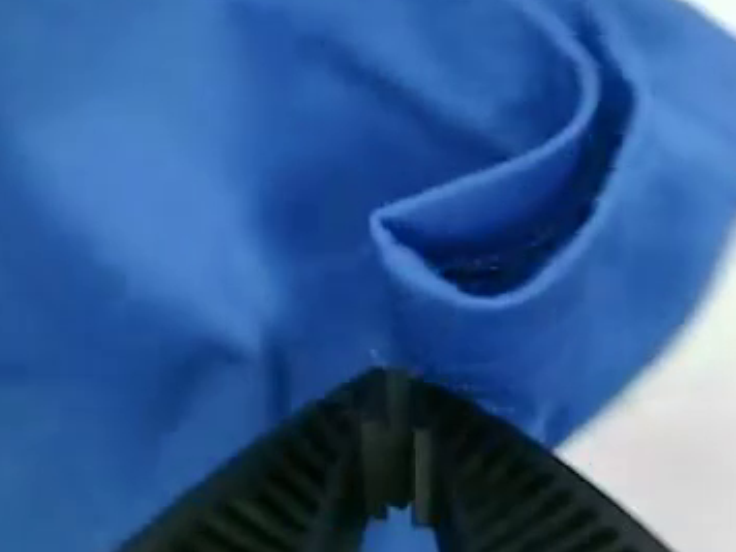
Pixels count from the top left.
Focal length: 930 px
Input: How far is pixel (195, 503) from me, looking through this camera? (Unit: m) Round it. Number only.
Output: 0.10
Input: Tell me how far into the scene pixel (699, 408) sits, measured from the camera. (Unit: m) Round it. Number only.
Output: 0.17
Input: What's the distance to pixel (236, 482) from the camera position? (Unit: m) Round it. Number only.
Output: 0.11
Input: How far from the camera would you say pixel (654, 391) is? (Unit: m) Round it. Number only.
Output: 0.17
